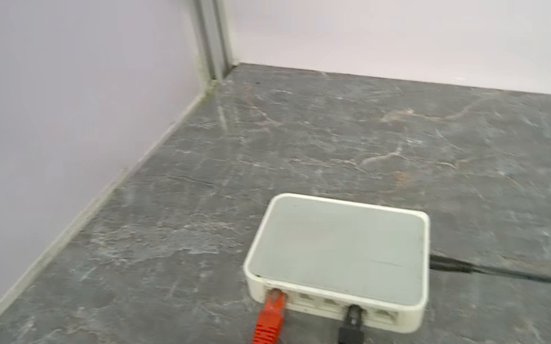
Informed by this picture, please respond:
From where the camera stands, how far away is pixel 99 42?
13.99 inches

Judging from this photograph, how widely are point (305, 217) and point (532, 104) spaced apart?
267 millimetres

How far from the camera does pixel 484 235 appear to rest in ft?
0.808

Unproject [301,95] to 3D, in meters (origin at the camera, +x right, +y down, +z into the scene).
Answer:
(0.029, -0.075, 0.409)

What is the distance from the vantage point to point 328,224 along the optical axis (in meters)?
0.240

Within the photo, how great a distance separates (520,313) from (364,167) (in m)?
0.148

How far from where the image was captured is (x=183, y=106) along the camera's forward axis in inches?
18.88

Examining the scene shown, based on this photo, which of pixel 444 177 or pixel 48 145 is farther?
pixel 48 145

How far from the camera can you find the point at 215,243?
0.269 meters

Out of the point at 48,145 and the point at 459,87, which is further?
the point at 459,87

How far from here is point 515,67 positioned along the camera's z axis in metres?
0.384

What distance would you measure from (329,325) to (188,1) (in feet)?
1.243

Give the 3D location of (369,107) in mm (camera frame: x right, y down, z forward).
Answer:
(95, -60, 377)

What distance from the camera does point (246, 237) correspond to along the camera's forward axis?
0.884 ft

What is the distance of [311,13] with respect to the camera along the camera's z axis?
0.439 metres

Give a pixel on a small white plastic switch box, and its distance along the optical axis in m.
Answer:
(335,250), 0.224 m

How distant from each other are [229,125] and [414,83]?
0.660 feet

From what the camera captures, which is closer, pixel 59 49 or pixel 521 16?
pixel 59 49
